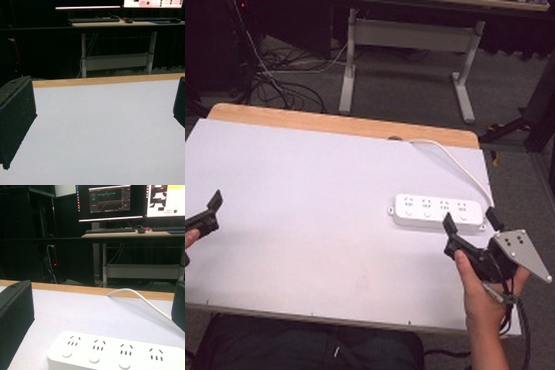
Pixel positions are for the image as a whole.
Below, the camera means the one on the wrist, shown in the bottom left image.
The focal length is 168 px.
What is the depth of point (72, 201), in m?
2.064
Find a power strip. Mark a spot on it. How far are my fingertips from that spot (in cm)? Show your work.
Where the fingertips would meet: at (97, 287), depth ≈ 11.2 cm
Power strip: at (121, 354), depth ≈ 24.4 cm
Forward = object depth - fingertip depth = 24.4 - 11.2 = 13.2 cm
Right of the fingertips ≈ 4.6 cm
Down from the fingertips ≈ 10.7 cm
Distance = √(forward² + right² + down²) = √(13.2² + 4.6² + 10.7²) = 17.6 cm
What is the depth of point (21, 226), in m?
1.615
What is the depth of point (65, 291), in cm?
55.8
